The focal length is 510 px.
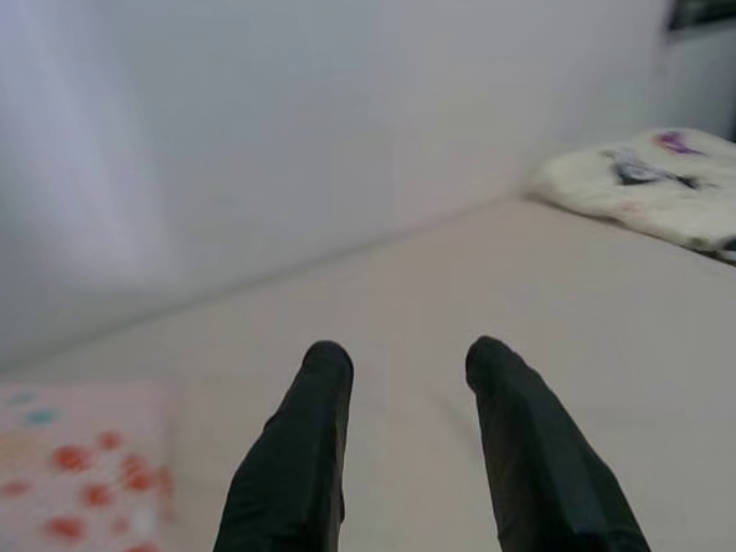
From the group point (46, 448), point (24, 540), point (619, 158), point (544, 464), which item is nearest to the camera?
point (544, 464)

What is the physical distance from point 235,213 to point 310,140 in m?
0.185

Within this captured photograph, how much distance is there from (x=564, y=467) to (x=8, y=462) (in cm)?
52.3

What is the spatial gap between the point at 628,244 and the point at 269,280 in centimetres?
69.0

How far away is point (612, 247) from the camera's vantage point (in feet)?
3.168

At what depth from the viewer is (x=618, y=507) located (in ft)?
0.216

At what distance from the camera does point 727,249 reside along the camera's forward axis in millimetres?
891

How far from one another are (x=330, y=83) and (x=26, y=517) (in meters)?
0.742

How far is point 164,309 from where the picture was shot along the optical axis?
2.907 ft

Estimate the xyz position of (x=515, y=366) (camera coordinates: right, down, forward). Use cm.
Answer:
(2.6, 1.6, 9.0)

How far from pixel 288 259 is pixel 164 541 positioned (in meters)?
0.574

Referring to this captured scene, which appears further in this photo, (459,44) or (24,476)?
(459,44)

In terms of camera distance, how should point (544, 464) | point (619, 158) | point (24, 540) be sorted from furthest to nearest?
point (619, 158)
point (24, 540)
point (544, 464)

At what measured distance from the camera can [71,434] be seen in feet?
1.627

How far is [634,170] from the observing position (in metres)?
1.175

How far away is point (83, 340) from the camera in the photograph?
33.12 inches

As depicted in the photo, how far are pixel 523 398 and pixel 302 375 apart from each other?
38mm

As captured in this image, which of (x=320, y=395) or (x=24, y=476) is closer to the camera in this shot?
(x=320, y=395)

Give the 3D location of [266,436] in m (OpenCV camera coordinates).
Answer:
(-0.015, 0.024, 0.076)

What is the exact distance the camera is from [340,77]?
2.909 feet

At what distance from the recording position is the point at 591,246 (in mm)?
976

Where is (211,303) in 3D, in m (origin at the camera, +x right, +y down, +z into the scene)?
(-0.276, 0.049, 0.898)

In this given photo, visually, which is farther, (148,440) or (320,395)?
(148,440)
